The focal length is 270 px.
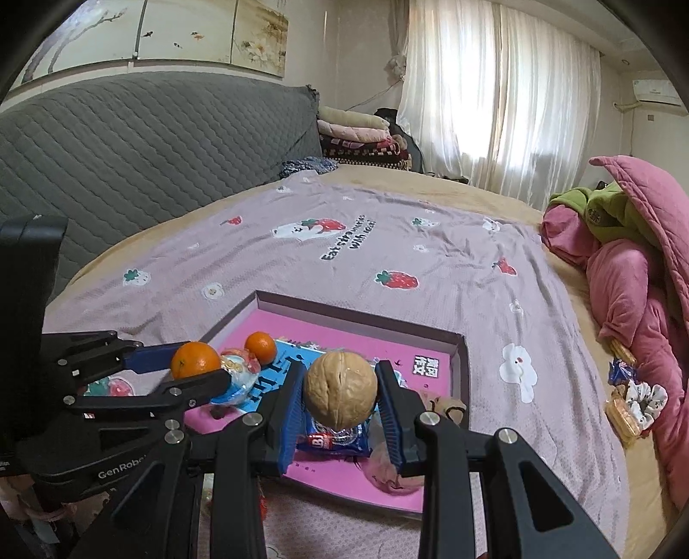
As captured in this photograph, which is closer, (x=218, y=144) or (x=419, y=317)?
(x=419, y=317)

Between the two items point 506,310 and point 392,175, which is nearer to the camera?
point 506,310

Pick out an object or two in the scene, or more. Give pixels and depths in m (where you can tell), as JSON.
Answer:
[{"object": "orange", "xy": [195, 360], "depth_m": 0.151}, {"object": "grey headboard", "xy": [128, 150]}, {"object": "walnut", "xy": [339, 388], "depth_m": 0.099}]

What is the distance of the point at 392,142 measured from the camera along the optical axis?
1649mm

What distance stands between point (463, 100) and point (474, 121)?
9.48 inches

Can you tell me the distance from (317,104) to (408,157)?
95.8 centimetres

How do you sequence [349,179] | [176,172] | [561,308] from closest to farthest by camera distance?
[561,308], [176,172], [349,179]

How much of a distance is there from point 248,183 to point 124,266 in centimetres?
76.6

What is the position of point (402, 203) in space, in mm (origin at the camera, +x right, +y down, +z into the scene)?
(204, -328, 827)

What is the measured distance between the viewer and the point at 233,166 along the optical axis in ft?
3.14

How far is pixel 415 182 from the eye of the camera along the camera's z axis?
123.7cm

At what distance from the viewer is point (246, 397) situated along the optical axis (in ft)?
0.84

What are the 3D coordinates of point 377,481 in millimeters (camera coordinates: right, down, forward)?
(31, 154, 186)

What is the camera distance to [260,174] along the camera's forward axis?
3.717ft

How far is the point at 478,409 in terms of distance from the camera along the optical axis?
0.25m

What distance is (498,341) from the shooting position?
13.53 inches

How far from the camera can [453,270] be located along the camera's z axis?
1.678 ft

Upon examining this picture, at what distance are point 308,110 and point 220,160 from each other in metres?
0.95
